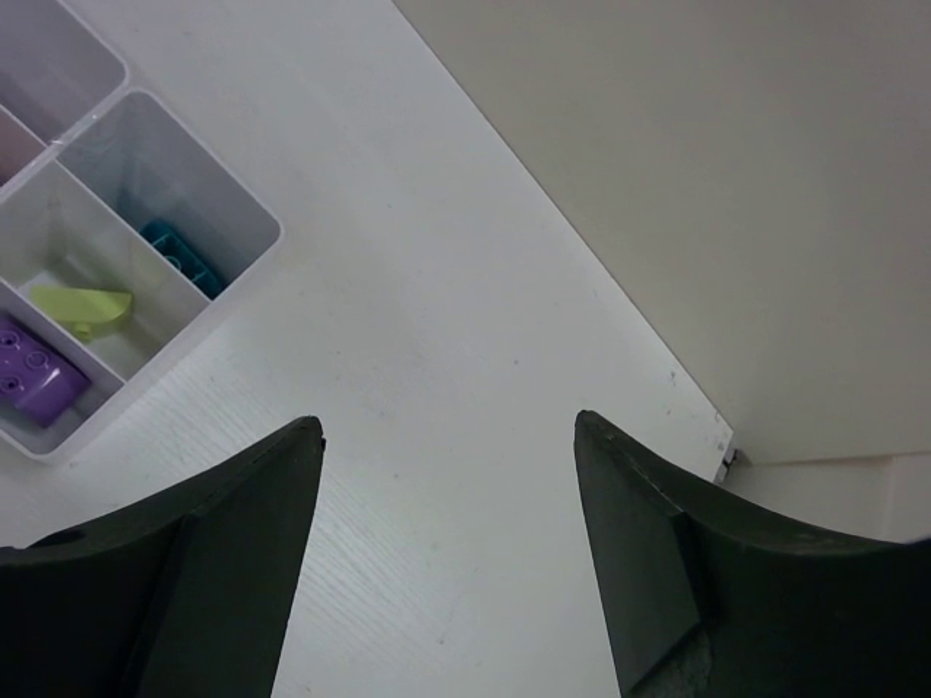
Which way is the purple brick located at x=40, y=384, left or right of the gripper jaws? left
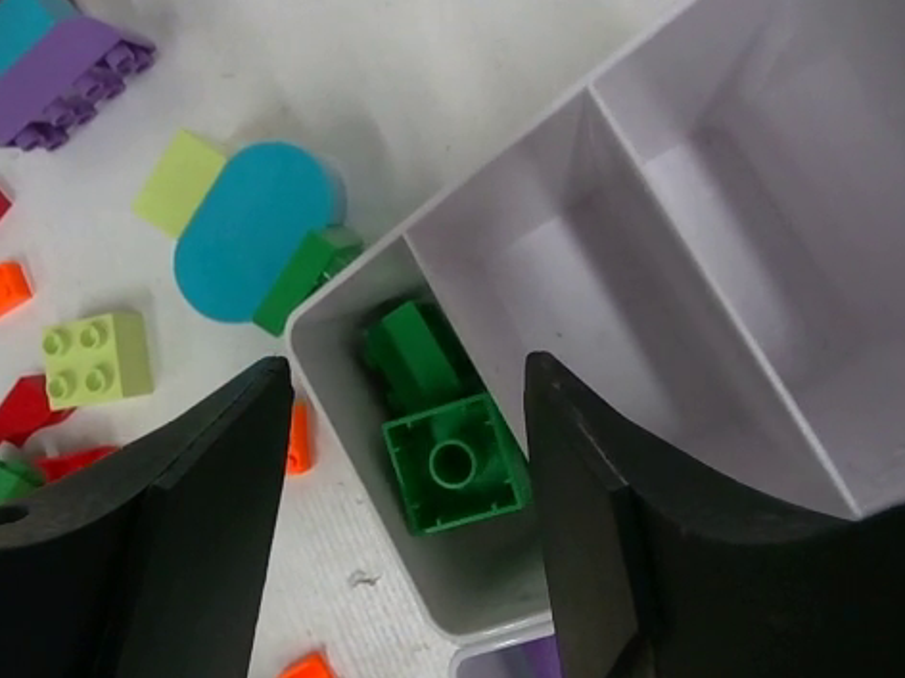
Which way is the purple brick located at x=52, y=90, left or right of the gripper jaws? left
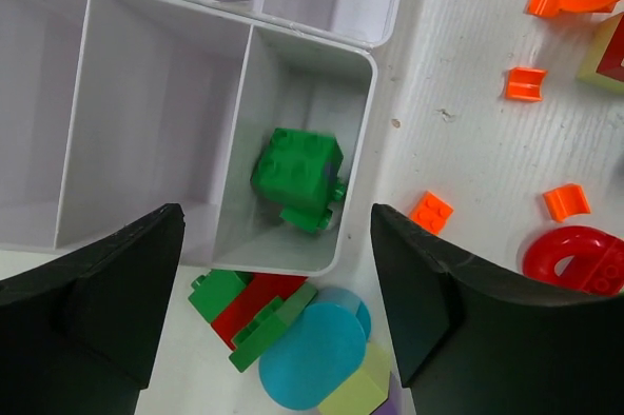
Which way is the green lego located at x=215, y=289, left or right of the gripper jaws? left
